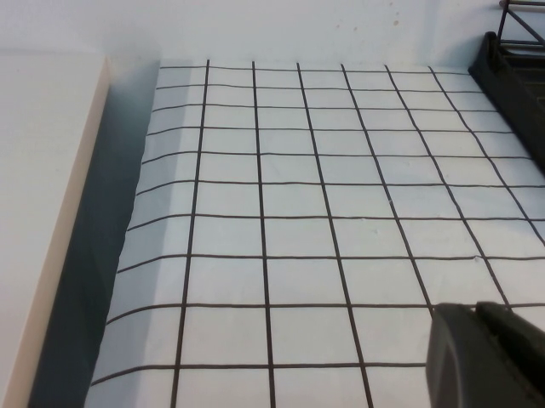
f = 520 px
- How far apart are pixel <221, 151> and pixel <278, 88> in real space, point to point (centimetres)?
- They're about 13.6 cm apart.
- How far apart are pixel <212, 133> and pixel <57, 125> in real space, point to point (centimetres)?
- They're about 13.5 cm apart.
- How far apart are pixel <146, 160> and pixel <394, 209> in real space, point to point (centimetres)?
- They're about 22.1 cm apart.
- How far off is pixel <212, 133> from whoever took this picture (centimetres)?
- About 48.5 cm.
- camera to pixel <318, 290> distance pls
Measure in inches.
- Close to 14.2 in.
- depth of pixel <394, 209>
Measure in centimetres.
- That's 43.1 cm.
